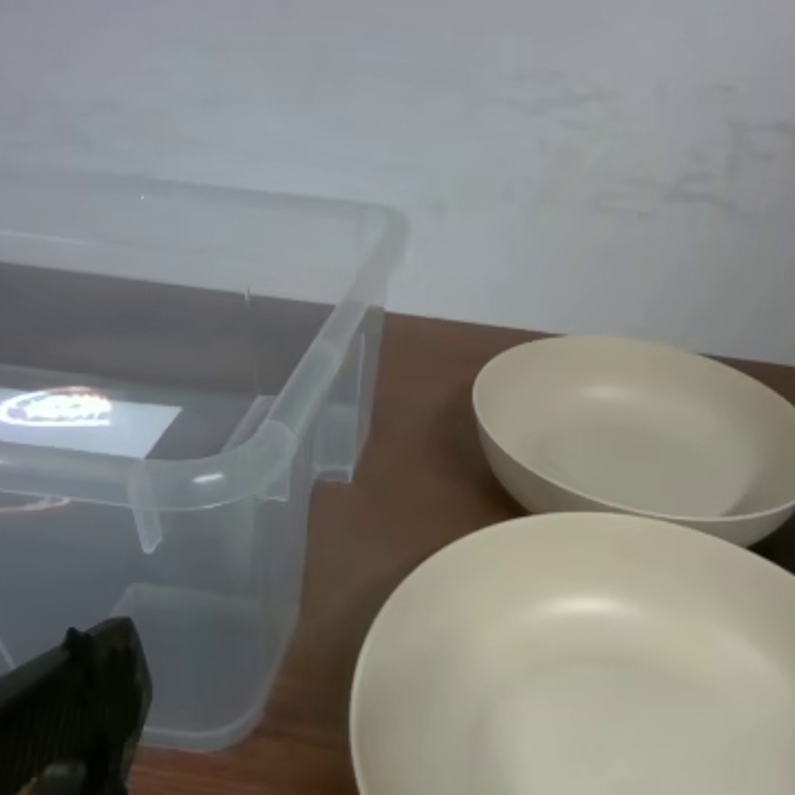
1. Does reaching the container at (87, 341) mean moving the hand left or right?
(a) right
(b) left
b
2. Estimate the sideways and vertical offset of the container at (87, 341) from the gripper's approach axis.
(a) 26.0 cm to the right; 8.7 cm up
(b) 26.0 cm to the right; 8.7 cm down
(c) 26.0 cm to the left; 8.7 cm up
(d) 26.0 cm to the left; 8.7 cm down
d
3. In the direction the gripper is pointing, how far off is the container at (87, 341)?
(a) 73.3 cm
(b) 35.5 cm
b
